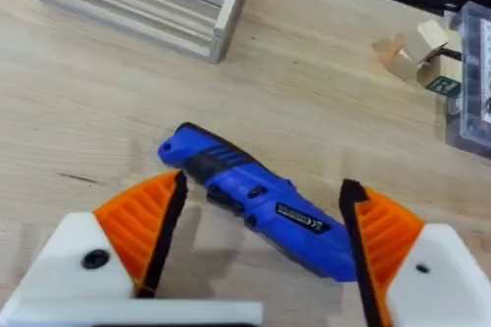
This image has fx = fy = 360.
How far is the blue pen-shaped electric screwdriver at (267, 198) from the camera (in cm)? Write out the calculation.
True size ~ 4.9 cm
Opposite edges: (248, 226), (282, 178)
Size in the image = sqrt((282 - 248)**2 + (226 - 178)**2) = 59 px
Depth = focal length * true size / size in the image = 360 * 4.9 / 59 = 29.9 cm
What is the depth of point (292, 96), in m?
0.382
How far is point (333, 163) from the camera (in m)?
0.368
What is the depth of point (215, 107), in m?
0.356
